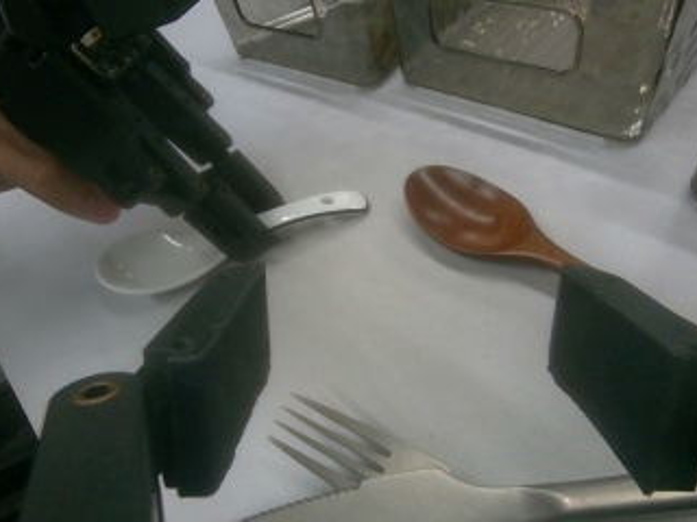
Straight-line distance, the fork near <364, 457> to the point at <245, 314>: 10.3 centimetres.
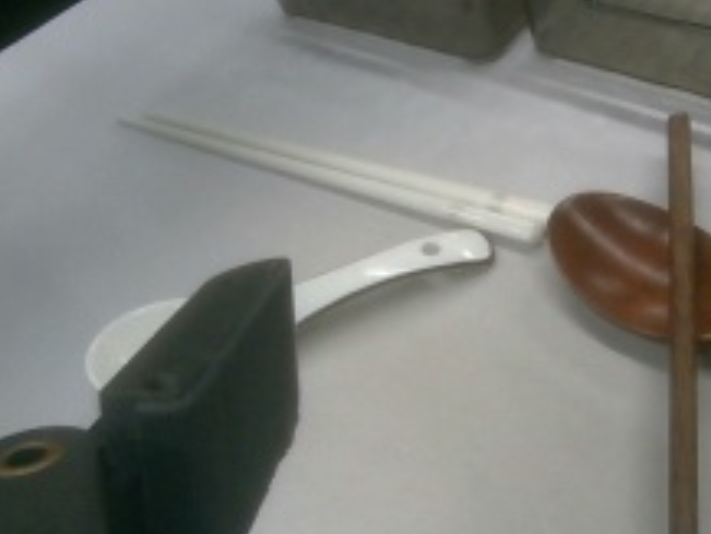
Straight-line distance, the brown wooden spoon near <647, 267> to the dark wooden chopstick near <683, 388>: 3.8 centimetres.
